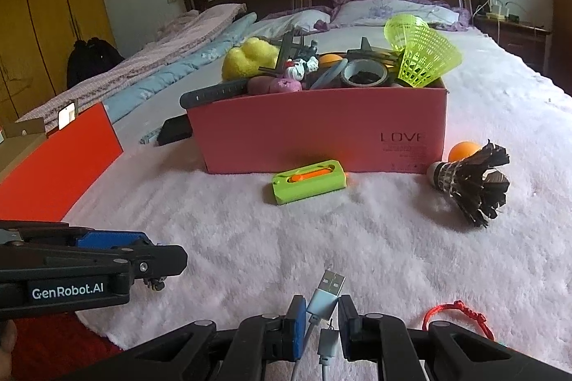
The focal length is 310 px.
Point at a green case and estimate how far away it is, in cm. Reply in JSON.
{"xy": [287, 191], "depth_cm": 28.3}
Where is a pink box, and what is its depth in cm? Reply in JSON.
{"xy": [372, 129], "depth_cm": 27.6}
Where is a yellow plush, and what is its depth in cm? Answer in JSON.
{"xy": [241, 61], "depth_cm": 28.6}
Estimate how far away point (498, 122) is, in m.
0.37
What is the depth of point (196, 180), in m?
0.35
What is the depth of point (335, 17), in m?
1.37
